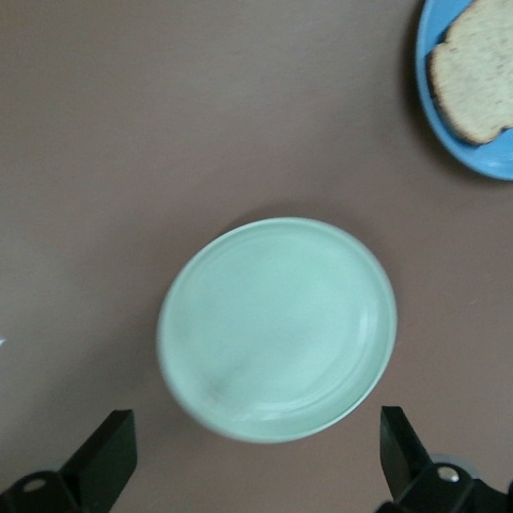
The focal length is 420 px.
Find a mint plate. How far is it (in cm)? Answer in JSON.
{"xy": [276, 327], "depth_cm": 36.7}
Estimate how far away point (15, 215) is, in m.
0.315
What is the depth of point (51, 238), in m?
0.324
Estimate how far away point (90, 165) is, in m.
0.317
